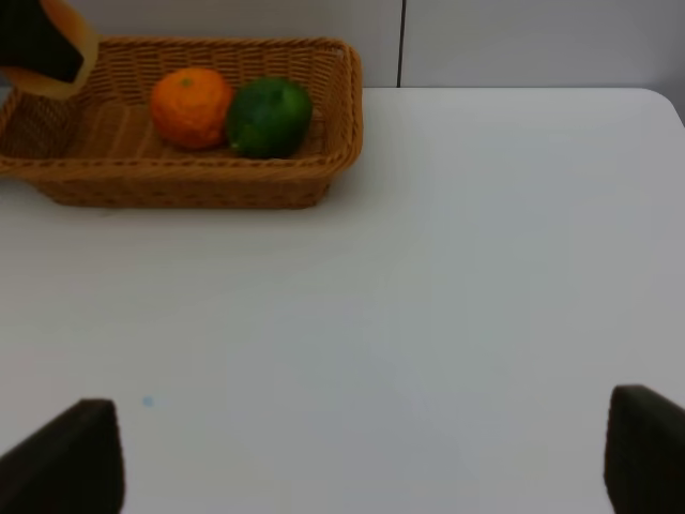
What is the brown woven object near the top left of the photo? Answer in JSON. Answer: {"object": "basket"}
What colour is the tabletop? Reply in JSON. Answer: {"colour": "white"}
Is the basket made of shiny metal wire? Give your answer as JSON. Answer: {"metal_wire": false, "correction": "The basket is brown and woven, like wicker."}
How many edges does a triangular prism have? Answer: A triangular prism has nine edges.
Say the depth of the spot at pixel [113, 413]. Answer: ~11.6 cm
Along the viewing direction, how far away is the light basket at pixel [192, 183]? Answer: ~51.1 cm
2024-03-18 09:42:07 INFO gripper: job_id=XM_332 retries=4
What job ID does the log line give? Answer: The job ID in the log line is XM_332.
